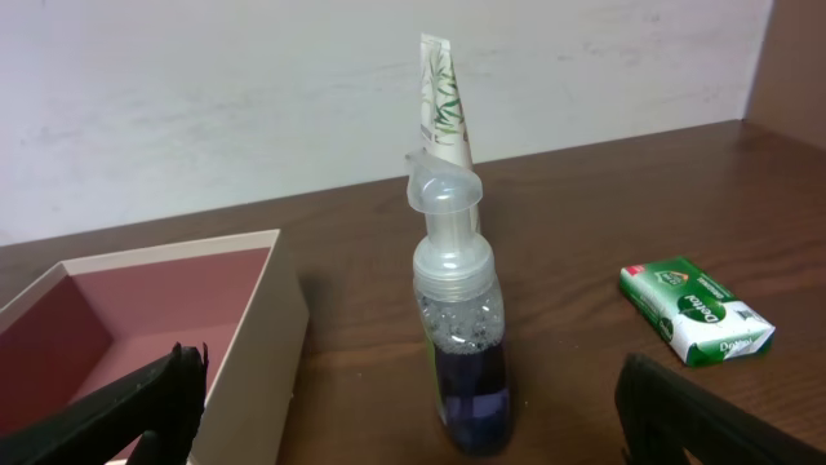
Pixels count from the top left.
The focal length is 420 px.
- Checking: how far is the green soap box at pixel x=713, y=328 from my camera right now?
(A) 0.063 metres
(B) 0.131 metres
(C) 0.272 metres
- (C) 0.272 metres
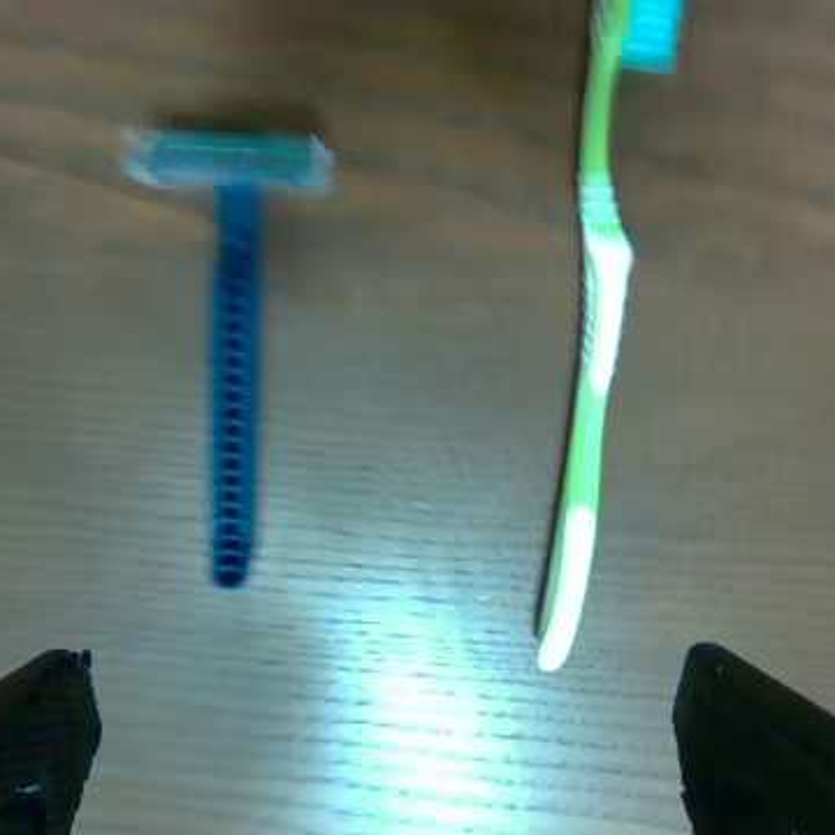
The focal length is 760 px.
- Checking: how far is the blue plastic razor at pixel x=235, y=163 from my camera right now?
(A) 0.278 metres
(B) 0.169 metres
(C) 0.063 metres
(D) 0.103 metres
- (B) 0.169 metres
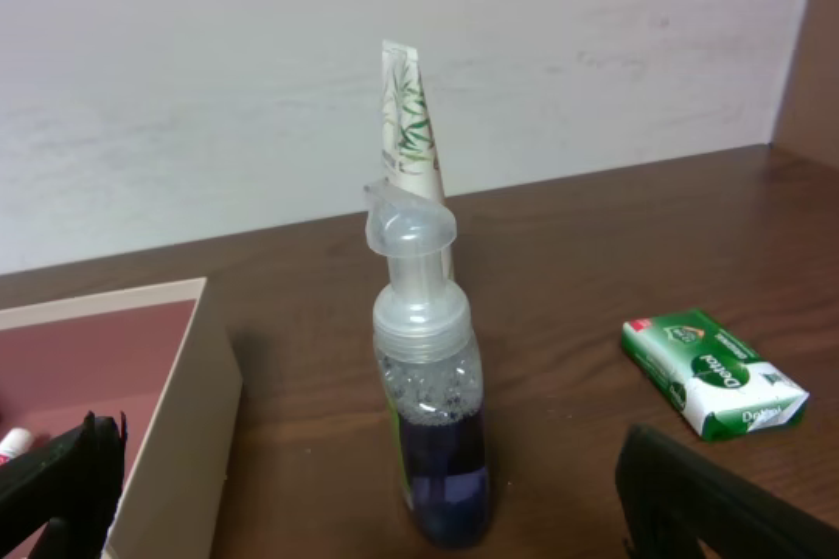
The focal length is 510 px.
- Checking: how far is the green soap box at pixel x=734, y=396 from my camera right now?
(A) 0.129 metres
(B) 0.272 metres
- (B) 0.272 metres
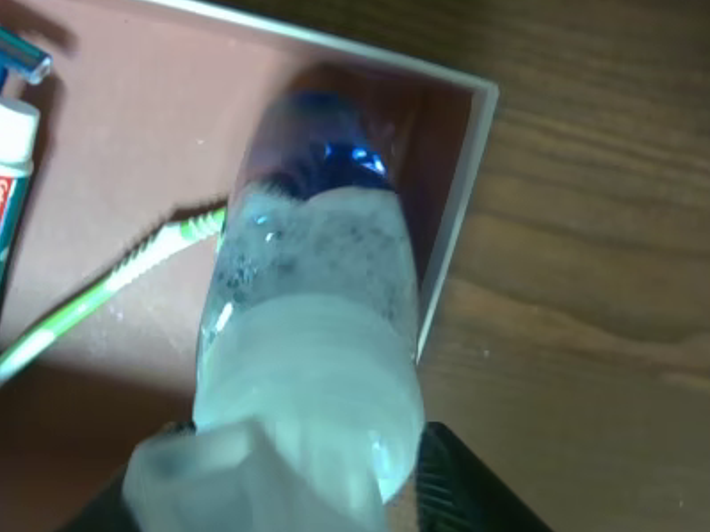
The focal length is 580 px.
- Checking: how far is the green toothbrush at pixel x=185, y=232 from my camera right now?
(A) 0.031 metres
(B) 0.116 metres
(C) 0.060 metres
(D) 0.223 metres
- (D) 0.223 metres
